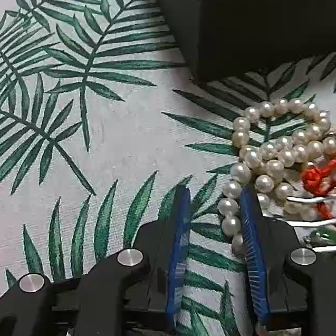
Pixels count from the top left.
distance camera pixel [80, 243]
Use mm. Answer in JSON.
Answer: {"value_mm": 128}
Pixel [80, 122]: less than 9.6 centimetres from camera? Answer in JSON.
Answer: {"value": false}
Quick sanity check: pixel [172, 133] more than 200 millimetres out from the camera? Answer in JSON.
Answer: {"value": false}
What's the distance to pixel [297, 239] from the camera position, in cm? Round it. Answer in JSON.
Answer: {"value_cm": 9}
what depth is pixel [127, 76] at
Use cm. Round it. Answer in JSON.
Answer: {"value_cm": 17}
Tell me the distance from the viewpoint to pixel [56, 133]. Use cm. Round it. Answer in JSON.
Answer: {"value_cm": 15}
